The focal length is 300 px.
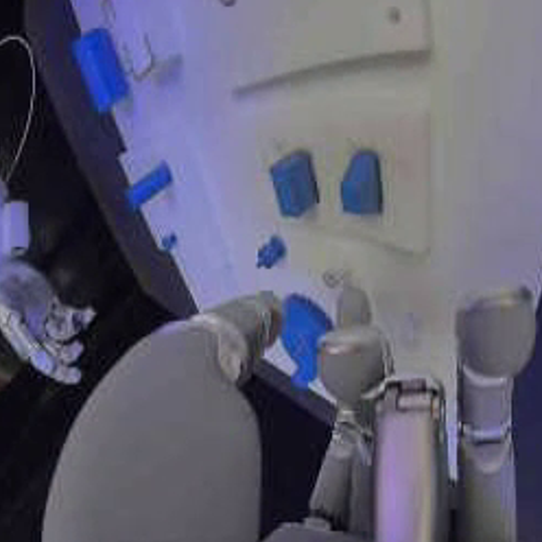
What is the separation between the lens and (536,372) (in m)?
0.105

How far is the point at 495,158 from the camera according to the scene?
0.086 m

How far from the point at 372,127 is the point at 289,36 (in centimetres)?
4.8

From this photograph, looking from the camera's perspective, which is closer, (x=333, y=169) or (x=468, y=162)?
(x=468, y=162)

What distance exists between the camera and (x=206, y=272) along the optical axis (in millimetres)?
319

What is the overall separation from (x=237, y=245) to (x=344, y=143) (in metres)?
0.142

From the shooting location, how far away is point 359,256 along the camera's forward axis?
0.159 metres

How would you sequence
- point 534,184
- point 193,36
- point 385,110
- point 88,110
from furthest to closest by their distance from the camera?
point 88,110 > point 193,36 > point 385,110 > point 534,184

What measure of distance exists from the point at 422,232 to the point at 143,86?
23.3 centimetres

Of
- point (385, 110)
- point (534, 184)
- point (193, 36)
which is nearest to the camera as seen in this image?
point (534, 184)

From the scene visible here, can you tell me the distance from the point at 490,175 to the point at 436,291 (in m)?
0.056

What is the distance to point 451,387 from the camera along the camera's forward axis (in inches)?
5.82

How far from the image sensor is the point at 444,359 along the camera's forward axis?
0.144m

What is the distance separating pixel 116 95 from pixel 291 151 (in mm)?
187

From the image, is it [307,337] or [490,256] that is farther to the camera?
[307,337]

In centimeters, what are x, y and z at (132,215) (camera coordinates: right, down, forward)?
(-21.5, -7.6, 43.8)

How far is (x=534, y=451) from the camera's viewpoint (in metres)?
0.120

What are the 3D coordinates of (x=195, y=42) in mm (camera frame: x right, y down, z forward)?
(-46, -112, 162)

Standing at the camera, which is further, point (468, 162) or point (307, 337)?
point (307, 337)

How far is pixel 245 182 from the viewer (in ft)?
0.645

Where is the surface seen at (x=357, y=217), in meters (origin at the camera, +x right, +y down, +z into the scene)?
(0.041, -0.022, 0.140)

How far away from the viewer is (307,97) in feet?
0.439

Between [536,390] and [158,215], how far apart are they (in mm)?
359
